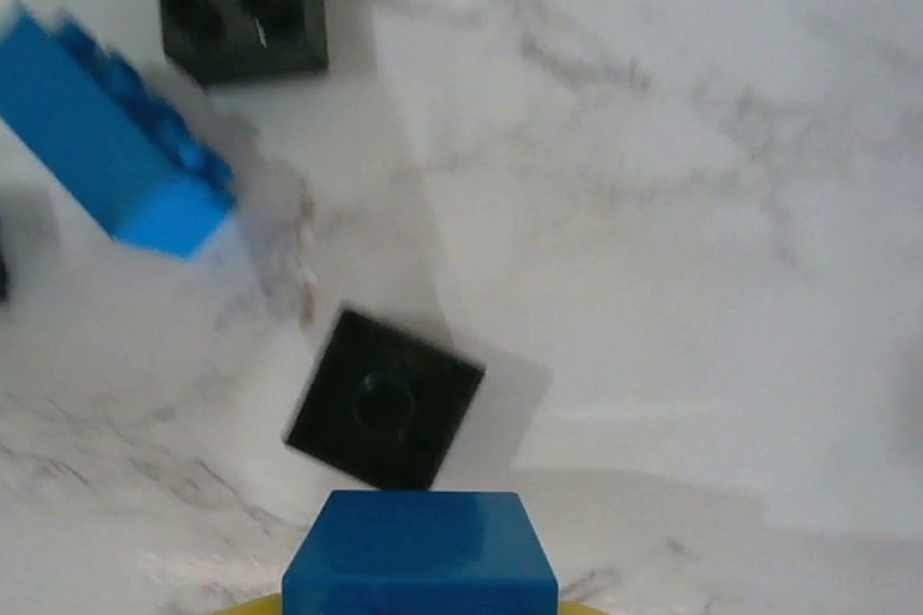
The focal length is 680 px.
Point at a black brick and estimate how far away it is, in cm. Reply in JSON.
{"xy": [240, 12], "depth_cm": 13.6}
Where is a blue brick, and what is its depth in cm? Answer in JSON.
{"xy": [416, 559], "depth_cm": 8.5}
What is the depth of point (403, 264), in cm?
15.6
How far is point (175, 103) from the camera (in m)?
0.161
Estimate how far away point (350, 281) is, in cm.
15.8
